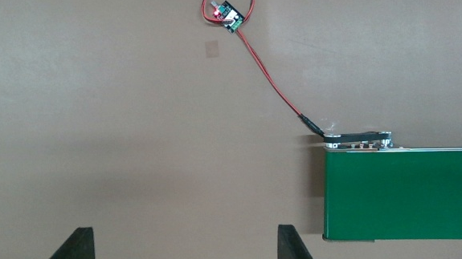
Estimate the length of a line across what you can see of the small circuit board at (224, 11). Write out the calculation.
Actual span ≈ 6.4 cm
Edge pixels: (214, 1), (239, 26)
Span in the image = √((239 − 214)² + (26 − 1)²) = 35 px
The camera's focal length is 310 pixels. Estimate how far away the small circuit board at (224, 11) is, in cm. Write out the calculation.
Depth = focal length × actual span / span in the image = 310 × 6.4 / 35 = 56.7 cm
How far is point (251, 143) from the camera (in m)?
0.574
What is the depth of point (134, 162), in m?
0.585
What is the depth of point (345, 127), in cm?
56.6
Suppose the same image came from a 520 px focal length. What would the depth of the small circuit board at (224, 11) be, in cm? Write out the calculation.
Depth = focal length × actual span / span in the image = 520 × 6.4 / 35 = 95.1 cm
